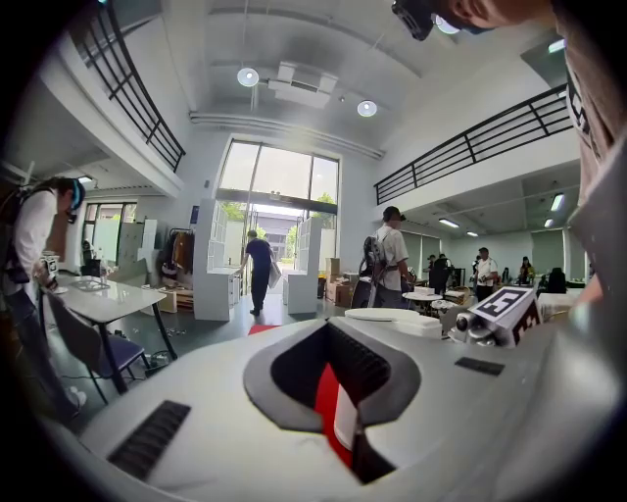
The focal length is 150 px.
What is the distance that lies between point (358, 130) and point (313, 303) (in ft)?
14.445

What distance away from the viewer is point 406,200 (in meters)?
2.929

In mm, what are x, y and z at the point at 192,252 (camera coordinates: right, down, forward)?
(-2288, 70, 2189)

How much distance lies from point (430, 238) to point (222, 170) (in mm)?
6206

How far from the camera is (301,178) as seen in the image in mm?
3300

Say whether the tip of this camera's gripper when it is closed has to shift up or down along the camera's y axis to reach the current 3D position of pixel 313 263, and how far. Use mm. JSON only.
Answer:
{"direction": "down", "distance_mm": 187}

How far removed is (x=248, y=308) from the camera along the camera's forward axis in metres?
2.295

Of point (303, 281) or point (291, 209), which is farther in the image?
point (291, 209)

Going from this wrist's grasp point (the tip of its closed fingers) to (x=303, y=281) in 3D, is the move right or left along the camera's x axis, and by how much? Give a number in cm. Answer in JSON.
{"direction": "left", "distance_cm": 26.7}

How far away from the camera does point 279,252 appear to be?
3.341 meters

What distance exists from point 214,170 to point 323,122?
281.4cm

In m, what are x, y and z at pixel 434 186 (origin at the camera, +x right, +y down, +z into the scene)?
(2.217, -1.194, 2.303)

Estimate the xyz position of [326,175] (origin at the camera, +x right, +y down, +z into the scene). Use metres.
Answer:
(0.186, -1.852, 3.485)

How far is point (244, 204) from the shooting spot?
2931 millimetres

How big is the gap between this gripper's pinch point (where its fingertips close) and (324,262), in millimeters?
3388

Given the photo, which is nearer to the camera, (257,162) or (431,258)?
(257,162)

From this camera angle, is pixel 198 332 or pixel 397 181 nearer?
pixel 198 332

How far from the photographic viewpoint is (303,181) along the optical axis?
3312 mm

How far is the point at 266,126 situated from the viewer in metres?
2.680

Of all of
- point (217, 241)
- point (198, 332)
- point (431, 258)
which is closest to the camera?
point (198, 332)

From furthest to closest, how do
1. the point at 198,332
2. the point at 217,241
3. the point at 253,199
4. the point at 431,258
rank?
the point at 431,258
the point at 253,199
the point at 217,241
the point at 198,332

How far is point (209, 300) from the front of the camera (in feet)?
5.572

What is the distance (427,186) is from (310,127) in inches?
112.78

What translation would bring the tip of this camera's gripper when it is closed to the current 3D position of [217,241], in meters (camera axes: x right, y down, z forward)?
(-1.600, -0.163, 1.947)

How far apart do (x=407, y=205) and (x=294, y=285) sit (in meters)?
2.865

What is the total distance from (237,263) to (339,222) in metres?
2.425

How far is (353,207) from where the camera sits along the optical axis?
11.500ft
